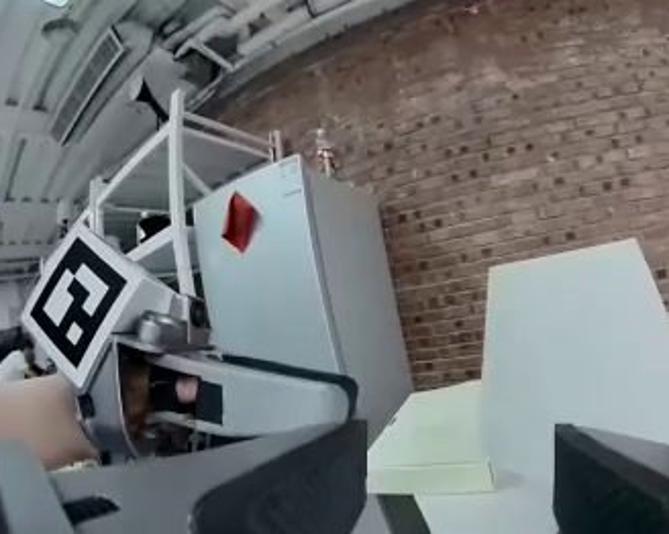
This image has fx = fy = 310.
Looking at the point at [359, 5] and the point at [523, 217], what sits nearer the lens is the point at [523, 217].
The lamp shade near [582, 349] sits 8 inches from the camera.
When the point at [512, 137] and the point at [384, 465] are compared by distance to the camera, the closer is the point at [384, 465].
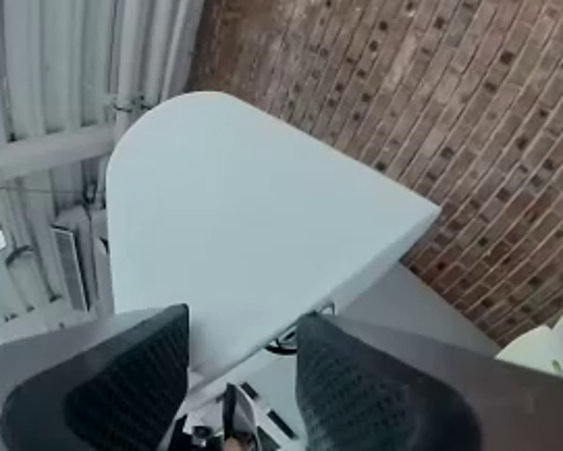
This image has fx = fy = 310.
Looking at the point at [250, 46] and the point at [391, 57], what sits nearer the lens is the point at [391, 57].
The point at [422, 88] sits 40 inches from the camera.
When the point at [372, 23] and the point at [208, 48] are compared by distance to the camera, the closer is the point at [372, 23].
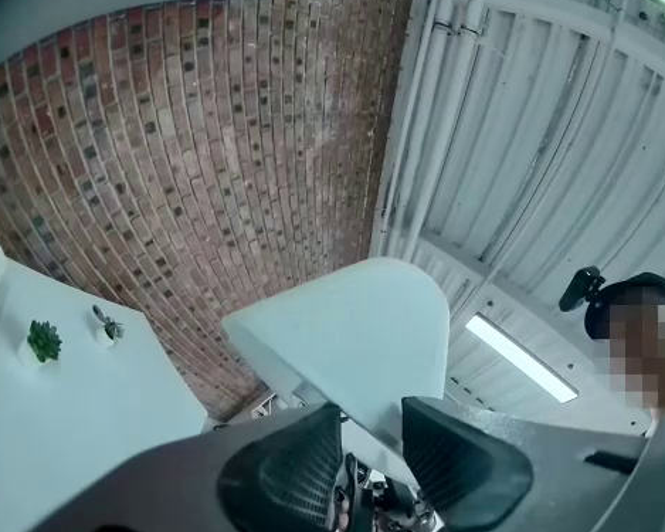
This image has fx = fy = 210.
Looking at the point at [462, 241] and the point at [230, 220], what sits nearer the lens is the point at [230, 220].
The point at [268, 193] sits 47 inches from the camera.
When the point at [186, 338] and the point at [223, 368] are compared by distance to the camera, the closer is the point at [186, 338].
